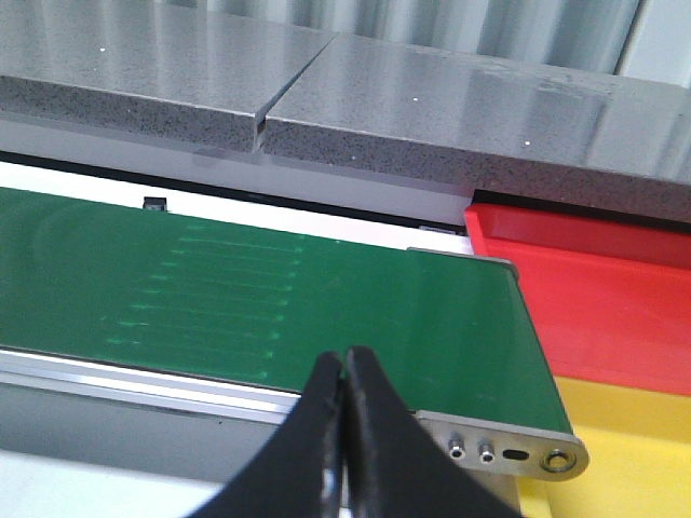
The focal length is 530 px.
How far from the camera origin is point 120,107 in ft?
1.682

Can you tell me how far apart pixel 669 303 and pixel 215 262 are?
40.7 cm

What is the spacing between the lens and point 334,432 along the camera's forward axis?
82 mm

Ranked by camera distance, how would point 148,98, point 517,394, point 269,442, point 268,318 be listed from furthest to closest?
point 148,98, point 268,318, point 517,394, point 269,442

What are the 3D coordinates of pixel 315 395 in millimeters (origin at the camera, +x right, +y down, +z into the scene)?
(-5, 26, 92)

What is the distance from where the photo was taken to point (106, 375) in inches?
9.71

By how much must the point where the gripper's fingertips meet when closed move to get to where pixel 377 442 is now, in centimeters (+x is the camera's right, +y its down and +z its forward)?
(0.2, -0.3, -3.9)

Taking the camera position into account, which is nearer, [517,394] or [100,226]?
[517,394]

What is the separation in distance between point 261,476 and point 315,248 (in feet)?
0.957

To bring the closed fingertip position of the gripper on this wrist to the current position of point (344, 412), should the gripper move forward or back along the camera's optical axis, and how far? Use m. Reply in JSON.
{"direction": "back", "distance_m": 0.027}

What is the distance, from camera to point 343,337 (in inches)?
11.21

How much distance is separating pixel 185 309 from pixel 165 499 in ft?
0.311

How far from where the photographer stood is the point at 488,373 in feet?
0.899

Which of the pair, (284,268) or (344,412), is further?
(284,268)

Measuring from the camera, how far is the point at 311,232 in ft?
1.720

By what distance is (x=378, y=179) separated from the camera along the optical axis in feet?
1.766

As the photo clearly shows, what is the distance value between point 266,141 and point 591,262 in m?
0.344

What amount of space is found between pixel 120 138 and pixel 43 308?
0.303 m

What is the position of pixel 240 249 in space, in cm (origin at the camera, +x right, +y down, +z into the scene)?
(-6.6, 0.2, 34.6)

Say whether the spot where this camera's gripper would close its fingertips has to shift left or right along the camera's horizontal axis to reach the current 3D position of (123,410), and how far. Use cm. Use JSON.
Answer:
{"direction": "left", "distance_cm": 10.7}

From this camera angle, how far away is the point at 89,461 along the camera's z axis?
278 mm

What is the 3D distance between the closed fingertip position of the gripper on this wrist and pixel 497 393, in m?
0.168

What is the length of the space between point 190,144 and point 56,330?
1.000ft

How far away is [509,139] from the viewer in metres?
0.546

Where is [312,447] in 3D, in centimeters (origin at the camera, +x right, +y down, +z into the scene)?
(-0.4, 2.9, 7.6)

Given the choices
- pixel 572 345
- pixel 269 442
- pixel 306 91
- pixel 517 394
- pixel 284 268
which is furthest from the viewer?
pixel 306 91

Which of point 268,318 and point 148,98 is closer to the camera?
point 268,318
